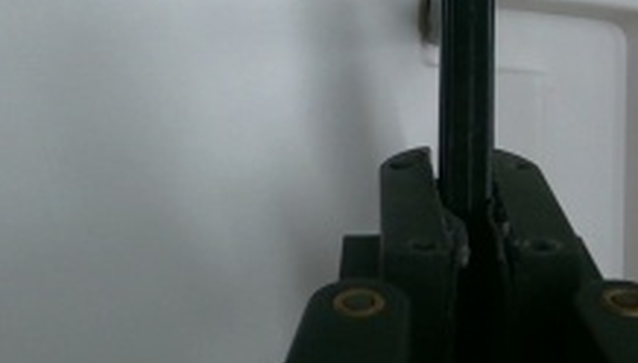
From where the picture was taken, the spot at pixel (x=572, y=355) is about 3 inches away.
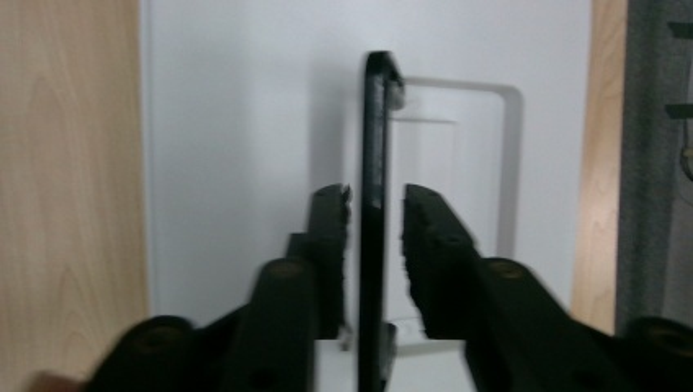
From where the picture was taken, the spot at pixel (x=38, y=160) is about 9 inches away.
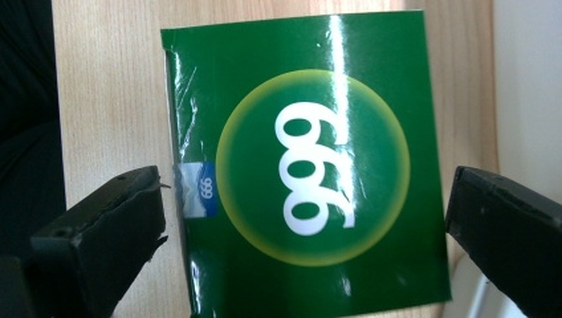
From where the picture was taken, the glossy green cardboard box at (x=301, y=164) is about 3 inches away.
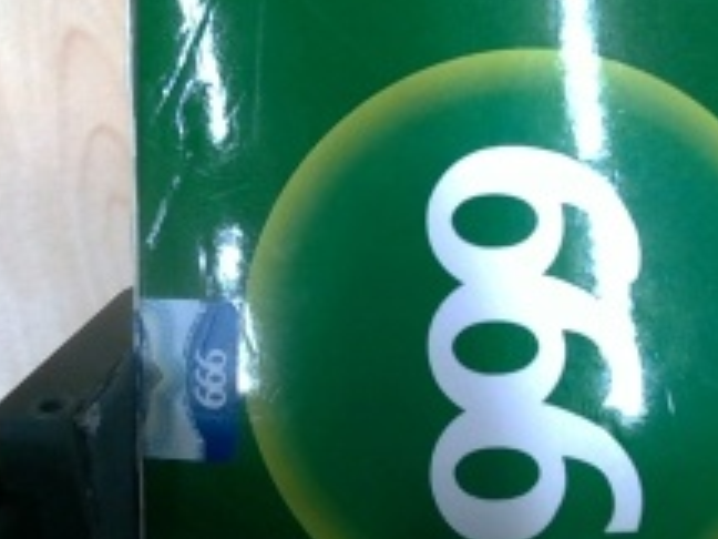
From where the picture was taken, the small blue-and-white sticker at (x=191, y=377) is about 3 inches away.
